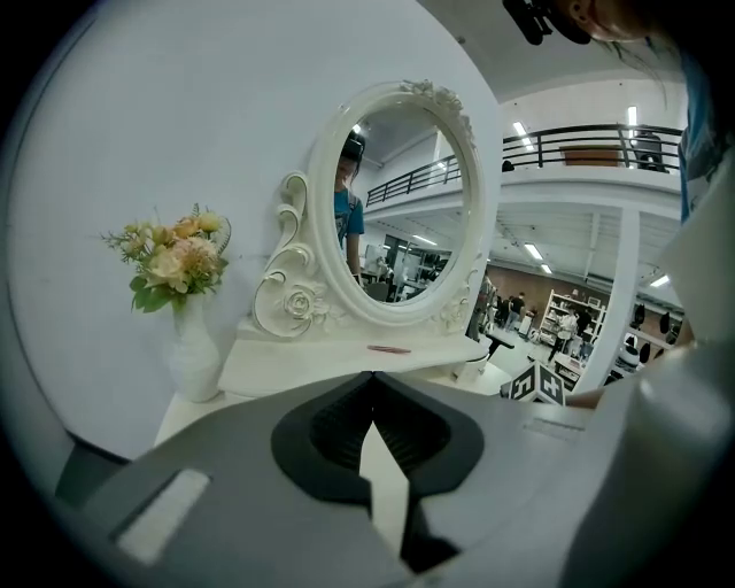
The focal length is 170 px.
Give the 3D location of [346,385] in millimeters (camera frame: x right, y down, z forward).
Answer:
(-13, 51, 87)

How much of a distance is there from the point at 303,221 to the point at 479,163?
0.567m

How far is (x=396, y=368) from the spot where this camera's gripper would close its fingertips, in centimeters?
26.3

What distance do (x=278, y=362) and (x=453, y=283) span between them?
1.706ft

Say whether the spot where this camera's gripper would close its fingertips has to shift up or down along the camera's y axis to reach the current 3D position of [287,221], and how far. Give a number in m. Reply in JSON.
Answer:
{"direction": "up", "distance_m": 0.178}

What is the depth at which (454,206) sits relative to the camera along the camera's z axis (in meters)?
2.716

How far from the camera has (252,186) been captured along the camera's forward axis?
0.837 ft

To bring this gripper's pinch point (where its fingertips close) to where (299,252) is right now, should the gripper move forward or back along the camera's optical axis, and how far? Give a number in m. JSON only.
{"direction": "forward", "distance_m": 0.183}

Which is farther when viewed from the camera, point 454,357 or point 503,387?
point 454,357

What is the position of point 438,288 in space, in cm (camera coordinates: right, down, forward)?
(21.3, -0.8, 52.2)

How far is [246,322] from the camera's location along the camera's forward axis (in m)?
0.297

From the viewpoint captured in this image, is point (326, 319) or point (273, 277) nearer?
point (273, 277)

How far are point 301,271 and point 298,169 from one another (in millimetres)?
202

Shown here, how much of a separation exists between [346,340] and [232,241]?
31.8 cm

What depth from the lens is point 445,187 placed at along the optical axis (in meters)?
2.748

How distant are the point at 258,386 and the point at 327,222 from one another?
29.2 centimetres

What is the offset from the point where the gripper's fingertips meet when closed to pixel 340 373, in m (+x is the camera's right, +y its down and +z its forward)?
(-0.061, 0.094, 0.180)

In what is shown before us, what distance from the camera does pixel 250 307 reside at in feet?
1.024

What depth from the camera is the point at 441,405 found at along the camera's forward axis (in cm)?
6.3

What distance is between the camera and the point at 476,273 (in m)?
0.576

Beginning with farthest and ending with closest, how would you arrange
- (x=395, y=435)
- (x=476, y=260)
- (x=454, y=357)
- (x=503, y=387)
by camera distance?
(x=476, y=260) > (x=454, y=357) > (x=503, y=387) > (x=395, y=435)

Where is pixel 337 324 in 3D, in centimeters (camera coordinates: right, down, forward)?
(-7.4, 7.4, 37.8)

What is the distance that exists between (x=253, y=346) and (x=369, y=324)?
25.7 cm

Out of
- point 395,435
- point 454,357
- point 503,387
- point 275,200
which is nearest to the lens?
point 395,435

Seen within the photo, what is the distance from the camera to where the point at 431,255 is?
3747 millimetres

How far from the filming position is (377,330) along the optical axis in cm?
42.8

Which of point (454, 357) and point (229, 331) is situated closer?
point (229, 331)
